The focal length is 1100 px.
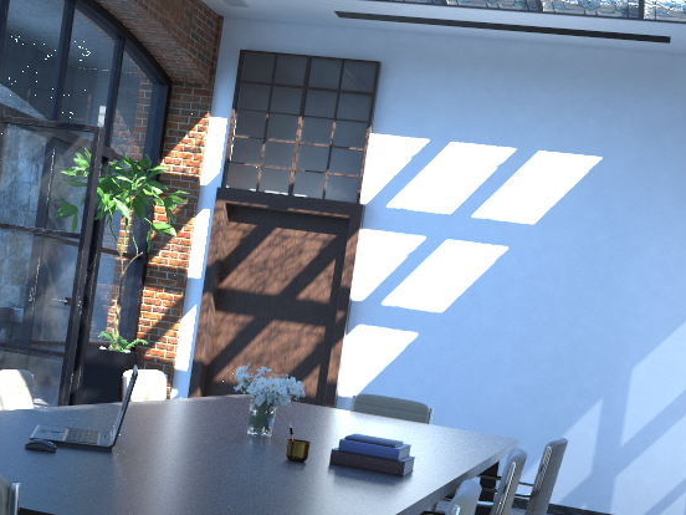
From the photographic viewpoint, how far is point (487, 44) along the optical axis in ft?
32.2

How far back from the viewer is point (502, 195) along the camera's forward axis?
9.64 meters

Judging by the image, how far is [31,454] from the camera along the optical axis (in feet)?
11.2

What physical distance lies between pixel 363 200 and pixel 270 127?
1.11m

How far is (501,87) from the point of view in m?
9.74

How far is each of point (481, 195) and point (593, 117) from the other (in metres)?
1.15

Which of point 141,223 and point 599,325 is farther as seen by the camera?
point 141,223

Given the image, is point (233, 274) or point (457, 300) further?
point (233, 274)

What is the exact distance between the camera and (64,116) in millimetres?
8886

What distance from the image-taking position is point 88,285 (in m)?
9.43

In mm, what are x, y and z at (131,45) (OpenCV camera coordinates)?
(-1814, -1801, 9716)

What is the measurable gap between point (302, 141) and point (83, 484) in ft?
24.0

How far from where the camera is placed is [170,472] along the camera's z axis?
3453 millimetres

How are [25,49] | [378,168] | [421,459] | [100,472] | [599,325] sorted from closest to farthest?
[100,472]
[421,459]
[25,49]
[599,325]
[378,168]

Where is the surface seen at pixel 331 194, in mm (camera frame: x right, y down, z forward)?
(-105, -555, 10000)

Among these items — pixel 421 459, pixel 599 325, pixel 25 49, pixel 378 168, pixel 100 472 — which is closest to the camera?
pixel 100 472

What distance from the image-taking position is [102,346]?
9.82 m

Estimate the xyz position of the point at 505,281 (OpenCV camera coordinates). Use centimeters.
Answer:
(141, 21, 957)

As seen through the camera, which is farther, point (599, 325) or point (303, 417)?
point (599, 325)

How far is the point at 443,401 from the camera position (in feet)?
31.5

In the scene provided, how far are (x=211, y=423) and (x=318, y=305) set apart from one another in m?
5.00

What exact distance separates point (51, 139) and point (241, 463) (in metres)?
4.60

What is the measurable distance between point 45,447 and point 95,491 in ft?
2.13
